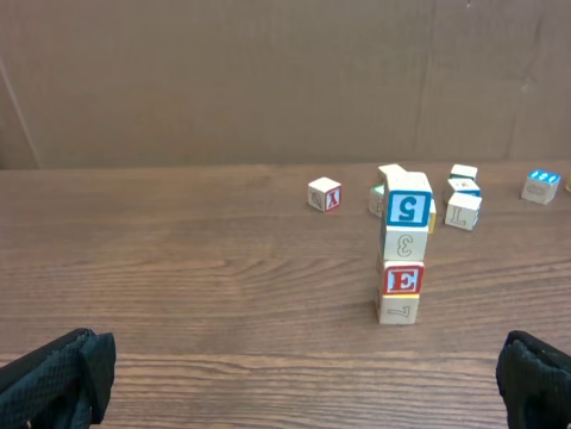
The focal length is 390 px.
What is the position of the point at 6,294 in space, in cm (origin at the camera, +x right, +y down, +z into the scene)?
(-26.8, 7.7, 37.3)

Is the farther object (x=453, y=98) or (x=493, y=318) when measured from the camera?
(x=453, y=98)

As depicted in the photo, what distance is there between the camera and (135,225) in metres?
0.475

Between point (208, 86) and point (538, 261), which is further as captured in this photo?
point (208, 86)

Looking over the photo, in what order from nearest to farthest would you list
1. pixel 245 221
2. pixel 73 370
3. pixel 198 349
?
pixel 73 370 → pixel 198 349 → pixel 245 221

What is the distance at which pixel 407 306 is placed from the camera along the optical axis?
309 mm

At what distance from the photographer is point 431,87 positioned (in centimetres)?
55.8

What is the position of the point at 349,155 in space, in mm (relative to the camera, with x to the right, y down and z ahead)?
(103, -95, 623)

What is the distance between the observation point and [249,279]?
376 millimetres

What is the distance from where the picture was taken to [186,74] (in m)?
0.578

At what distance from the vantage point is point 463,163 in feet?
1.957

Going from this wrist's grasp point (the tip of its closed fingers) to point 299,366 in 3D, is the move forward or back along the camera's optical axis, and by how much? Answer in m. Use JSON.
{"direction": "forward", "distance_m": 0.192}

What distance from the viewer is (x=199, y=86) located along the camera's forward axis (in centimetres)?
58.6

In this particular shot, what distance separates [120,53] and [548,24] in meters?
0.599

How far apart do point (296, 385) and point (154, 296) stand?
0.164 meters

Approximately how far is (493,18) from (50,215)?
0.641 m

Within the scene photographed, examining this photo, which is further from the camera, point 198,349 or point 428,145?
point 428,145

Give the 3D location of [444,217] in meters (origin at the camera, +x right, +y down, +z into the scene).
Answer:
(0.190, 0.004, 0.459)

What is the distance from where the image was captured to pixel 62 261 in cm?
41.7

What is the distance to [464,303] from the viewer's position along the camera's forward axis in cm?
33.6

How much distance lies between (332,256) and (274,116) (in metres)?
0.286

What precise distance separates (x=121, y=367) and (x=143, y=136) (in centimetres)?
43.4

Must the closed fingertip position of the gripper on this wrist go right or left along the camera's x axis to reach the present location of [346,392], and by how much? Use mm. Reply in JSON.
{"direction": "right", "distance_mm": 42}

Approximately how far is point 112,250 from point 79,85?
0.323 m

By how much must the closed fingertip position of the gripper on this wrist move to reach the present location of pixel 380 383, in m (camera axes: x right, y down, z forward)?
(0.067, 0.086, 0.177)

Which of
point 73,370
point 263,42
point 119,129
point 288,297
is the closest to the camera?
point 73,370

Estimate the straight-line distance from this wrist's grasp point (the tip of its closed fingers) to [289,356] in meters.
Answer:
0.214
